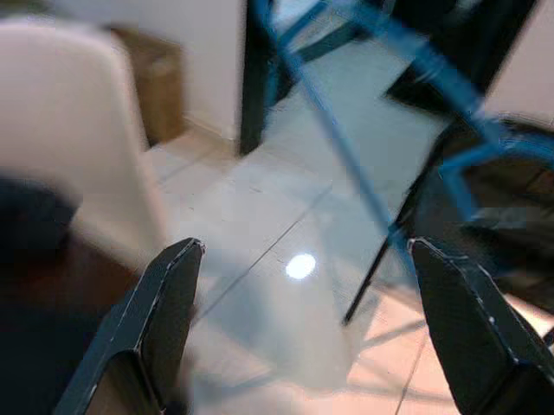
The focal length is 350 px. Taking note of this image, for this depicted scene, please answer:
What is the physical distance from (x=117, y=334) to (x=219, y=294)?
3.457 feet

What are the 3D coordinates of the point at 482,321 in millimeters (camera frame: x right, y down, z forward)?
(42, 24, 74)

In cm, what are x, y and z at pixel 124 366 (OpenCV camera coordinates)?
(-2.9, 3.0, 6.7)

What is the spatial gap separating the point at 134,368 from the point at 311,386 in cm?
94.3

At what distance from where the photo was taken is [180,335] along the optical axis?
0.09m

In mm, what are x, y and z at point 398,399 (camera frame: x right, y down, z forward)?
(303, 491, 908)

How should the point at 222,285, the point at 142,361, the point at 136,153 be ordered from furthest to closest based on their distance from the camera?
the point at 222,285
the point at 136,153
the point at 142,361

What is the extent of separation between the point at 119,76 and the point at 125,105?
0.04 meters

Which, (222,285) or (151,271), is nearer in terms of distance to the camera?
(151,271)

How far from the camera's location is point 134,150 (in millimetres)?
508

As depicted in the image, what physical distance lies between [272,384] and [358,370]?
0.24 metres

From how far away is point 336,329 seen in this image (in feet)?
3.40

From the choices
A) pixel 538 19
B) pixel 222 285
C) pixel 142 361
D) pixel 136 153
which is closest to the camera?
pixel 142 361

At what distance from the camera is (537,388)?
0.213 feet

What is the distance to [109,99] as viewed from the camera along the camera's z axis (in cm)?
50.0

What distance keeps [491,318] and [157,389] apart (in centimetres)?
7.0

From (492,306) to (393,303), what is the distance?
1.14 m

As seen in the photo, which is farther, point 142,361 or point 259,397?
point 259,397

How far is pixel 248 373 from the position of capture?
0.91 m

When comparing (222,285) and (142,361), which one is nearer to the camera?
(142,361)

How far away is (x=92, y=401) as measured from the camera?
6.1cm

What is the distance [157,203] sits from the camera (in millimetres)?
536

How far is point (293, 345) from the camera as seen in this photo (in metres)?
0.98
